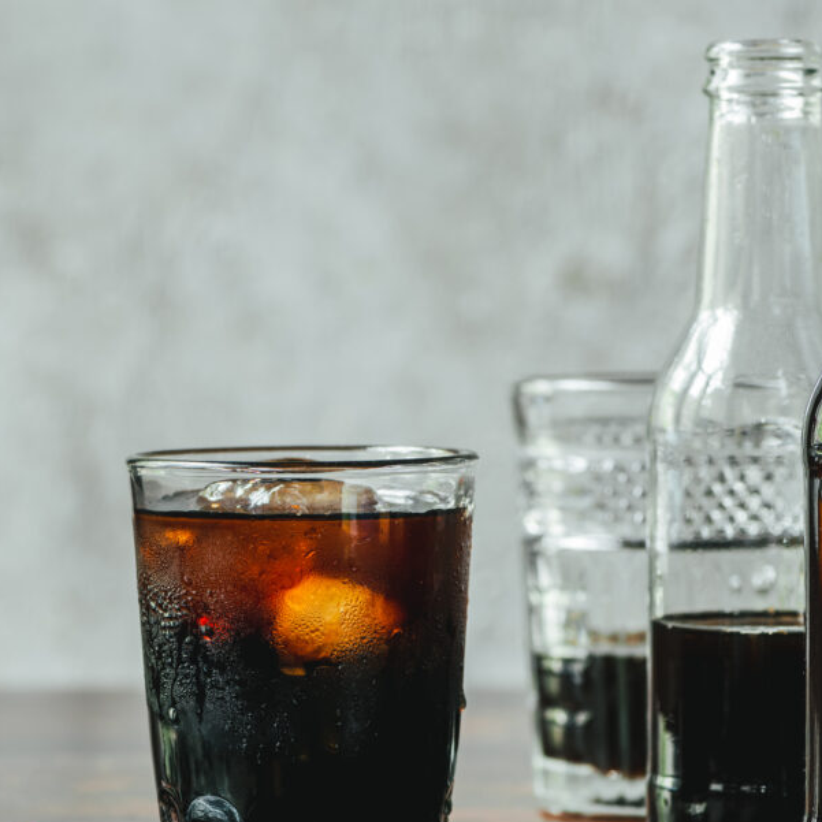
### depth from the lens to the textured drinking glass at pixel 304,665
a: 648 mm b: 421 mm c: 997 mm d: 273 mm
a

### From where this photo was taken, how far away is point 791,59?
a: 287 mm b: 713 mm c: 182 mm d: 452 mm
b

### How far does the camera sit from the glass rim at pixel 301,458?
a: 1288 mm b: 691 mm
b

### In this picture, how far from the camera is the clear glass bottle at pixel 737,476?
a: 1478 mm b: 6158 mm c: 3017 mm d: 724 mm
d

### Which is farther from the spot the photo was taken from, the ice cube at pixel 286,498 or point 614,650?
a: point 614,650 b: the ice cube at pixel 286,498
a

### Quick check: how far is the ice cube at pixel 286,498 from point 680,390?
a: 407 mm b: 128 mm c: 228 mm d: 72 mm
b

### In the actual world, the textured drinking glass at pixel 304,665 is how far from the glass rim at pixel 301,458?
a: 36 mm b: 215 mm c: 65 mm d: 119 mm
c

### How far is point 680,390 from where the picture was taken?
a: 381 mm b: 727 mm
b

